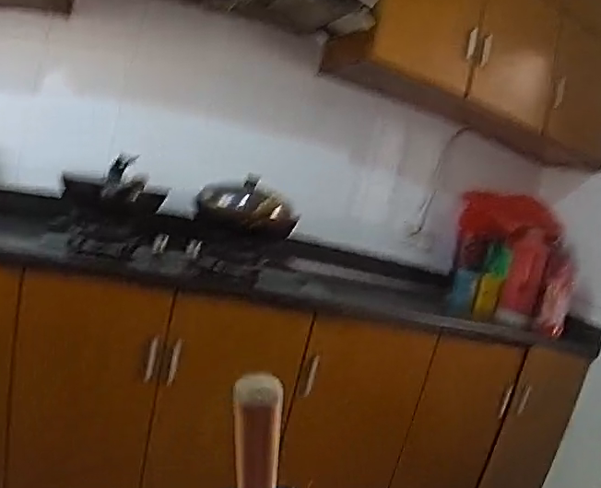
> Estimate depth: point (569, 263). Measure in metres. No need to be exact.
1.99 metres or so.
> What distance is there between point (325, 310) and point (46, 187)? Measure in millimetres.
1007 millimetres or so.
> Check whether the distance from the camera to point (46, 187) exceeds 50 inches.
Yes.
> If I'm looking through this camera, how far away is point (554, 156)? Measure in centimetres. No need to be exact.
About 220 centimetres from the camera.
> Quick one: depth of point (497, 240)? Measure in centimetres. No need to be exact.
217 centimetres.
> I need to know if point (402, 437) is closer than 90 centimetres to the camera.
No.
